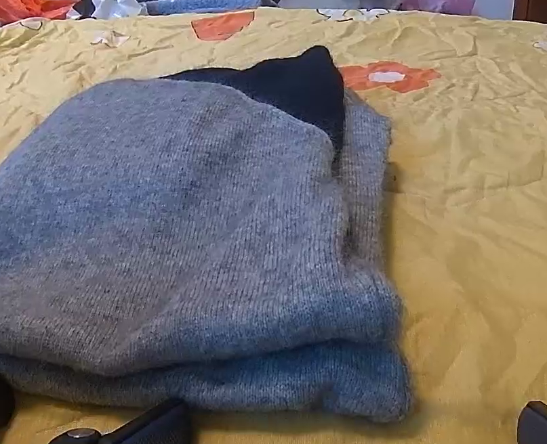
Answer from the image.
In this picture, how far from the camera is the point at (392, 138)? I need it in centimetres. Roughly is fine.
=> Estimated at 31 cm.
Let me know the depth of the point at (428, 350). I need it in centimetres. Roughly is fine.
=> About 16 cm.
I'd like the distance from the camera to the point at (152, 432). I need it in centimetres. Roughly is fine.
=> The point at (152, 432) sits about 11 cm away.
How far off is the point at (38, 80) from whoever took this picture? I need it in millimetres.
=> Estimated at 526 mm.
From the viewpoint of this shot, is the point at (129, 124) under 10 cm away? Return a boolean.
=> false
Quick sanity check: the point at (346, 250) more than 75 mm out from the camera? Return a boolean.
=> true
